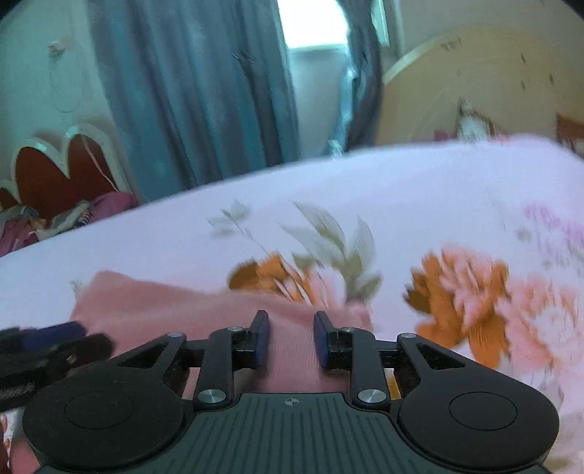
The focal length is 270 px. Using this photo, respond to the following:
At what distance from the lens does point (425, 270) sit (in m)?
0.201

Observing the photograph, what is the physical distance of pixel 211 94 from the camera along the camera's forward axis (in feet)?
3.217

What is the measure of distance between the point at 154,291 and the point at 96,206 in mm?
1410

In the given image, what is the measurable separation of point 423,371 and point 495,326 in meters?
0.139

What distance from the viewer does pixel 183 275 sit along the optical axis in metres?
0.251

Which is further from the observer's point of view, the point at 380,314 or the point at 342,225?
the point at 342,225

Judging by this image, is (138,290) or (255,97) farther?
(255,97)

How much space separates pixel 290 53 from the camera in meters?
0.937

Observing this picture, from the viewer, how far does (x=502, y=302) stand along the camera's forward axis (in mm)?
159

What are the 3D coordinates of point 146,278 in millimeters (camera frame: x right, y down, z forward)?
(-148, 28, 256)

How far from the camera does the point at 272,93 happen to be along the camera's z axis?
3.104 feet

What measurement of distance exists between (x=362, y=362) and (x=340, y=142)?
44.11 inches

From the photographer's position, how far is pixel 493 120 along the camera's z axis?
968 mm

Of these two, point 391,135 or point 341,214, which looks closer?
point 341,214

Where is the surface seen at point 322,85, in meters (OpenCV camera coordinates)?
(0.149, -0.733, 1.034)

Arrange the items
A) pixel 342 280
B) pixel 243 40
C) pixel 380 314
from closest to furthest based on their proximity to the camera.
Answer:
pixel 380 314
pixel 342 280
pixel 243 40

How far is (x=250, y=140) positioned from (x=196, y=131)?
25.3cm

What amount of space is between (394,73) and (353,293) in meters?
1.152

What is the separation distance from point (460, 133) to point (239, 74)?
99.4 cm

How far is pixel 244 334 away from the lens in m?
0.099

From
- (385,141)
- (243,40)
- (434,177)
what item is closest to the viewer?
(434,177)

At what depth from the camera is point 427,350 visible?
7.7 cm

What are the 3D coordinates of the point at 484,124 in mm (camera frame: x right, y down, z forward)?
(889, -581, 896)
